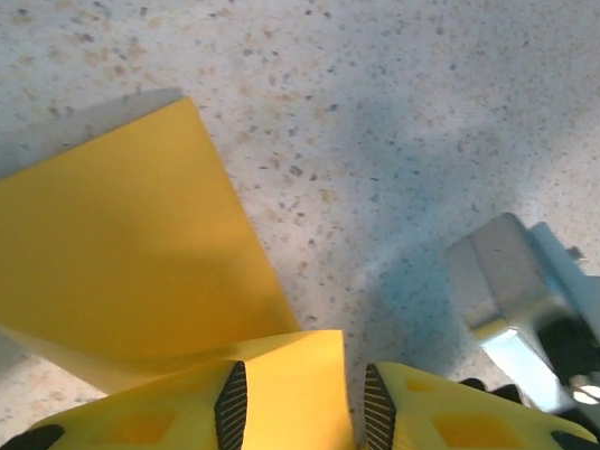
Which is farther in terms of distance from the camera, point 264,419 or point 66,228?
point 264,419

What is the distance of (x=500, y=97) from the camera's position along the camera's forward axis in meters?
0.225

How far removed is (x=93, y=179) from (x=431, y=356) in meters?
0.164

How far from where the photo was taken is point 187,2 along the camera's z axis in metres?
0.118

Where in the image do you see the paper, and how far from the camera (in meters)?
(99, 256), 0.109 meters

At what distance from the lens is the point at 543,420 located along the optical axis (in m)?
0.065

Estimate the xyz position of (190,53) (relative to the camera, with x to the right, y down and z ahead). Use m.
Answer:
(-0.030, -0.048, 0.120)

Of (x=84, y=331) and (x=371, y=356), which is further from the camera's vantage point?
(x=371, y=356)

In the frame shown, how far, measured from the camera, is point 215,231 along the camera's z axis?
12.8 centimetres

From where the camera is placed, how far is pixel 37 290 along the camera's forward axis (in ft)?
0.330

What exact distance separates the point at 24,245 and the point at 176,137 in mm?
46

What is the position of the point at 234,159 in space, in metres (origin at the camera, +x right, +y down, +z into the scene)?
(-0.020, -0.020, 0.131)

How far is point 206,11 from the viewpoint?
12.2cm

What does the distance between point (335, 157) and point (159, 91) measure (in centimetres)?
6.6

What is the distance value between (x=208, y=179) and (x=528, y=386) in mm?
98

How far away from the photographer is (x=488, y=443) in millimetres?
68

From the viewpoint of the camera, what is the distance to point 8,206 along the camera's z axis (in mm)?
96

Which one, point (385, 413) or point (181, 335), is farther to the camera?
point (181, 335)
